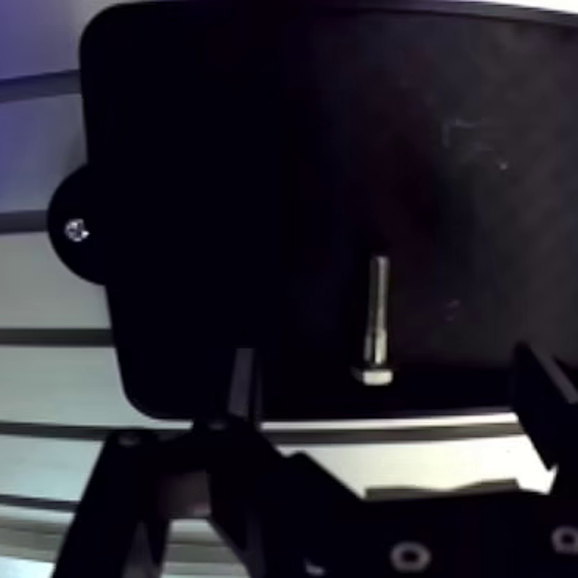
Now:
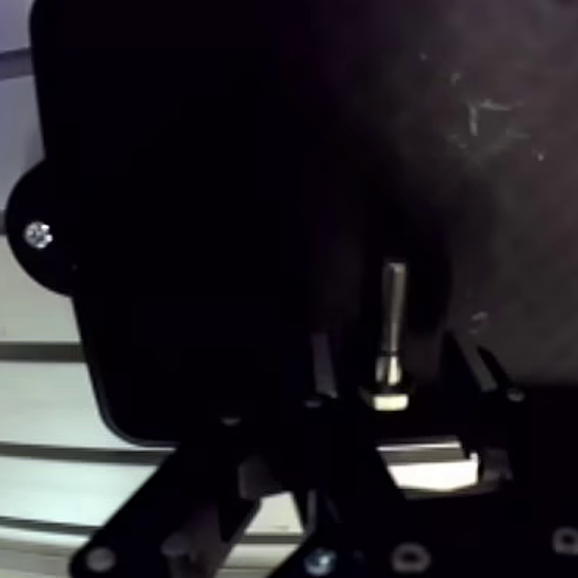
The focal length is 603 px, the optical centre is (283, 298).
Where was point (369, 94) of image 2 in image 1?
[359, 115]
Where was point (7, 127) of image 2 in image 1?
[51, 137]
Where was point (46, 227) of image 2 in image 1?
[83, 223]
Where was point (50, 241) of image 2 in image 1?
[87, 236]
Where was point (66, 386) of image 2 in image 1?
[93, 368]
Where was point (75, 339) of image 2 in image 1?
[106, 325]
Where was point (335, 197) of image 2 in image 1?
[330, 200]
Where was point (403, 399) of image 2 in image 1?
[388, 374]
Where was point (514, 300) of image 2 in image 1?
[484, 290]
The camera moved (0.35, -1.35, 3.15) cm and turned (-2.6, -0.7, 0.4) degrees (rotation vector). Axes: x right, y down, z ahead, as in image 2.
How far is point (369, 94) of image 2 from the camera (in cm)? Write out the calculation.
Same point in image 1: (359, 115)
Lens distortion: too large to triangulate
Depth ≈ 14.9 cm
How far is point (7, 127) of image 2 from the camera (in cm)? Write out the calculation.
Same point in image 1: (51, 137)
Lens distortion: too large to triangulate
Depth ≈ 16.2 cm
